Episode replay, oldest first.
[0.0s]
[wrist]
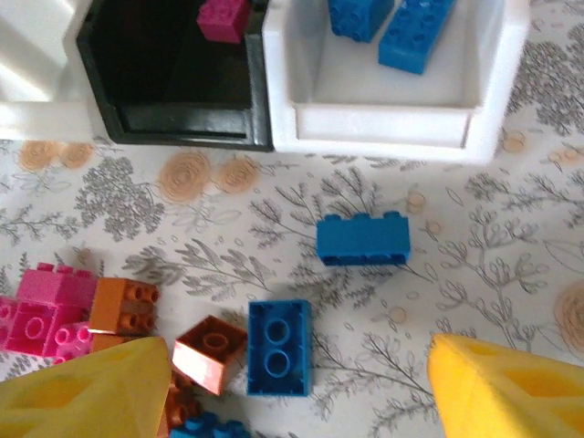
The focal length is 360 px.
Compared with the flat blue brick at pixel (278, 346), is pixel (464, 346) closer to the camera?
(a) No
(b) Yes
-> b
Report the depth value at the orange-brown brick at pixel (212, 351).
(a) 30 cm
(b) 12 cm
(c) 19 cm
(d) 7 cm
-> c
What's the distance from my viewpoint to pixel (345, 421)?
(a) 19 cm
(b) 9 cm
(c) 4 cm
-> a
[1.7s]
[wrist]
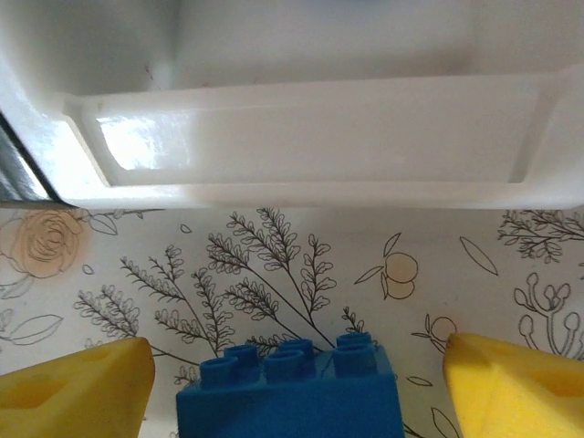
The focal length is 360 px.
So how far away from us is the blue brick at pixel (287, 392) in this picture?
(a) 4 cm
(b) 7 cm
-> b
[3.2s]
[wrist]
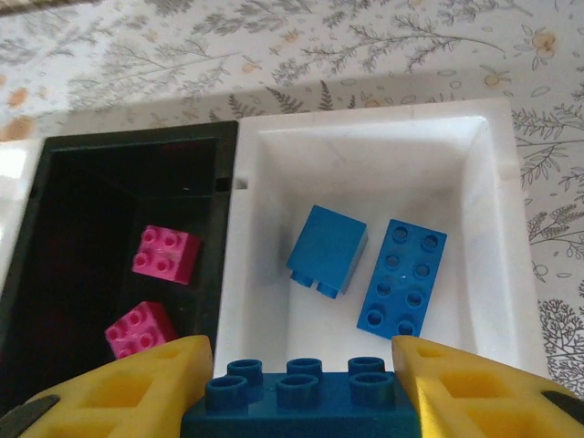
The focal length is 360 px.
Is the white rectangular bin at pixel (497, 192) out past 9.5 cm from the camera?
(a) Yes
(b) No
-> a
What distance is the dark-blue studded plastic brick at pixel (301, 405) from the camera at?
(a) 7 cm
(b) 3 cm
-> a
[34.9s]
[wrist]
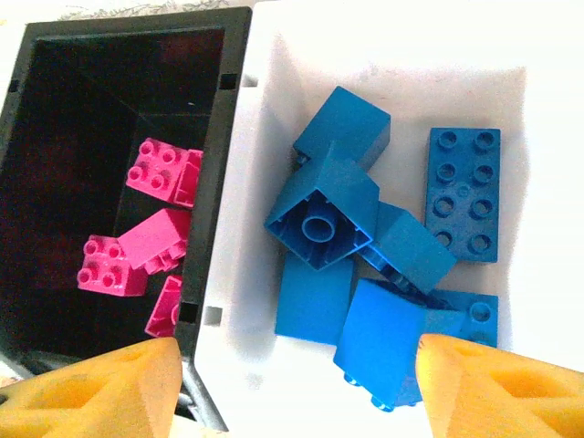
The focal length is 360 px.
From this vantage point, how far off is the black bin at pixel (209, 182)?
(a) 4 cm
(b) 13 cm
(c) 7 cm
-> b
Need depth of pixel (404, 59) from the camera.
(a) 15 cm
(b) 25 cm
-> a
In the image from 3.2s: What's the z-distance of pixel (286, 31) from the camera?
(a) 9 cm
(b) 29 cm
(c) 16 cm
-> b
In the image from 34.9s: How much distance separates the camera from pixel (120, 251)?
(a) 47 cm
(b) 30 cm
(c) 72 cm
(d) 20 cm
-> d
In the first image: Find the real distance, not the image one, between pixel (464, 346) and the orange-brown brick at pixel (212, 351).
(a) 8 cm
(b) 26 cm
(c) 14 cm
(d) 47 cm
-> c
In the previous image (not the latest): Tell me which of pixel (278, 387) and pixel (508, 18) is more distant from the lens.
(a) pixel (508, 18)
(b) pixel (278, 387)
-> a
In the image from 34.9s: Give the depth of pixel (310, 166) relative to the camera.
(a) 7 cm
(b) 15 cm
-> b
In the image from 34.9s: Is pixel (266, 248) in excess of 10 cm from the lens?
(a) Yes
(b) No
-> a
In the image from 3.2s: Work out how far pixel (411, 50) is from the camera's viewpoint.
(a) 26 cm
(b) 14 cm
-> a
